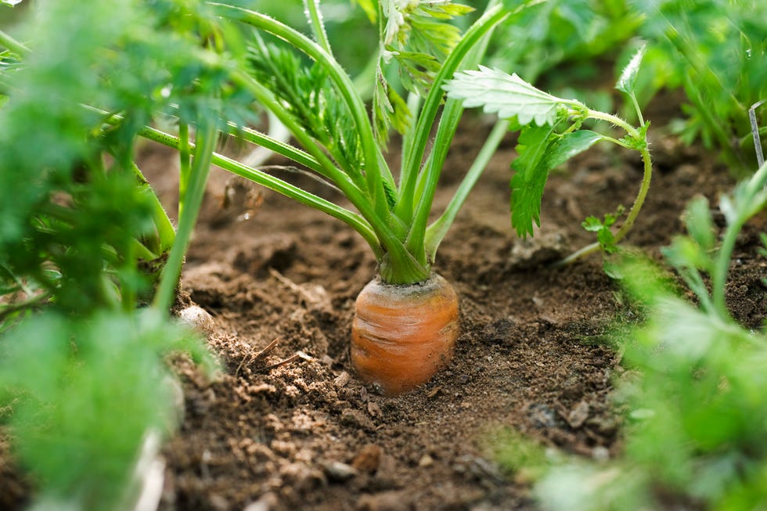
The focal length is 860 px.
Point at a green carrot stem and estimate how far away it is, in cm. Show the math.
Position in the image: (279, 188)
Edges: (145, 127), (380, 246)
Span in the image = √((380 - 145)² + (246 - 127)²) = 263 px
True span ≈ 9.3 cm
Depth = focal length · true span / span in the image = 860 · 9.3 / 263 = 30.4 cm
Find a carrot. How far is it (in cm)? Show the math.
Position in the image: (403, 332)
Edges: (364, 379), (447, 281)
Span in the image = √((447 - 364)² + (379 - 281)²) = 128 px
True span ≈ 4.8 cm
Depth = focal length · true span / span in the image = 860 · 4.8 / 128 = 32.2 cm
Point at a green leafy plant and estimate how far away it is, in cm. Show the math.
Position in the image: (553, 140)
Edges: (466, 71), (638, 214)
Span in the image = √((638 - 466)² + (214 - 71)²) = 224 px
True span ≈ 7.8 cm
Depth = focal length · true span / span in the image = 860 · 7.8 / 224 = 29.9 cm
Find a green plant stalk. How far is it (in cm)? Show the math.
Position in the image: (440, 157)
Edges: (412, 251), (491, 2)
Span in the image = √((491 - 412)² + (251 - 2)²) = 261 px
True span ≈ 9.6 cm
Depth = focal length · true span / span in the image = 860 · 9.6 / 261 = 31.6 cm
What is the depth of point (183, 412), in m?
0.267
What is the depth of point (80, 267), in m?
0.255
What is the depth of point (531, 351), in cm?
31.7
